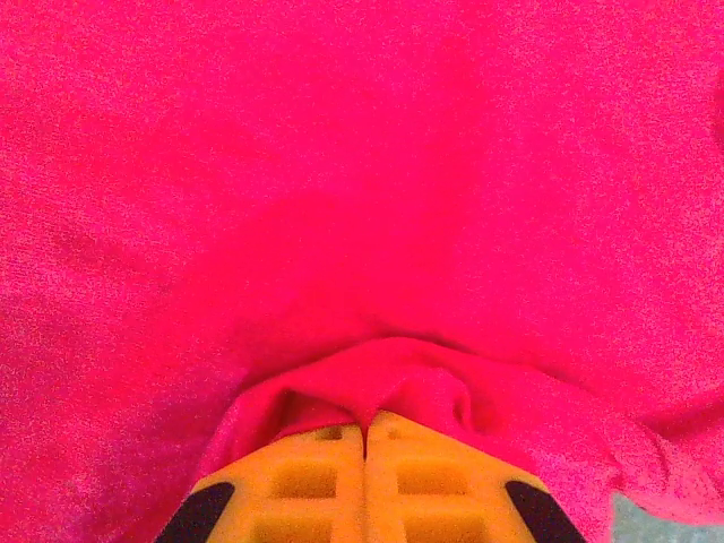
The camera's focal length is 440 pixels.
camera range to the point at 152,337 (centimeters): 9
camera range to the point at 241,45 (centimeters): 9
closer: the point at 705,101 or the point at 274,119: point at 274,119
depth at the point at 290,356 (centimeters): 10
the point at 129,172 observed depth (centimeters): 9
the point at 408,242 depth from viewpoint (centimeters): 10
